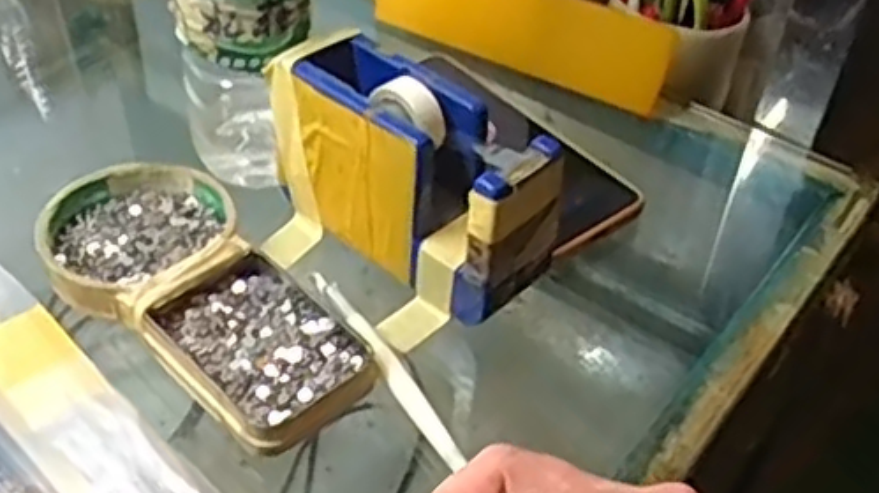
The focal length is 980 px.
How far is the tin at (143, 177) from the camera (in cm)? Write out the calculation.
Edges: (58, 295), (213, 177)
Physical size: about 8.6 cm
Size in pixels = sqrt((213 - 58)^2 + (295 - 177)^2) = 195 px
Distance from the camera = focal length * physical size / size in pixels = 980 * 8.6 / 195 = 43.2 cm
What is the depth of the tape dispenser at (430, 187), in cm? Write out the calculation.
Edges: (409, 58), (409, 347)
Physical size: about 12.7 cm
Size in pixels = 347 - 58 = 289 px
Distance from the camera = focal length * physical size / size in pixels = 980 * 12.7 / 289 = 43.1 cm
